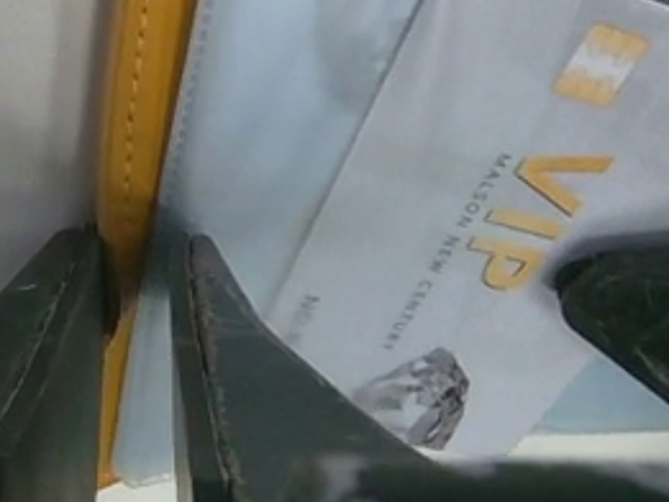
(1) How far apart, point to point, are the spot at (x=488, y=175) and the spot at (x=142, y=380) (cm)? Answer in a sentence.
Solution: A string stretched from the spot at (x=488, y=175) to the spot at (x=142, y=380) would measure 5.9cm.
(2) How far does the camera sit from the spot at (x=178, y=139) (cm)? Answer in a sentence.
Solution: Measured from the camera, the spot at (x=178, y=139) is 14.2cm away.
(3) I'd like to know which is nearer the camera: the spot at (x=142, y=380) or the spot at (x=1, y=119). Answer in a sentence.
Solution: From the camera's viewpoint, the closer of the spot at (x=142, y=380) and the spot at (x=1, y=119) is the spot at (x=1, y=119).
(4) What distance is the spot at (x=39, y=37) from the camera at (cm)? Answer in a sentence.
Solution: The range from the camera to the spot at (x=39, y=37) is 12.4cm.
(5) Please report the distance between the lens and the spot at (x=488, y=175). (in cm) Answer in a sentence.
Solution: The camera depth at the spot at (x=488, y=175) is 16.5cm.
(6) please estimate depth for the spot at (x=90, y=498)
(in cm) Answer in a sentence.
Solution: The range from the camera to the spot at (x=90, y=498) is 13.9cm.
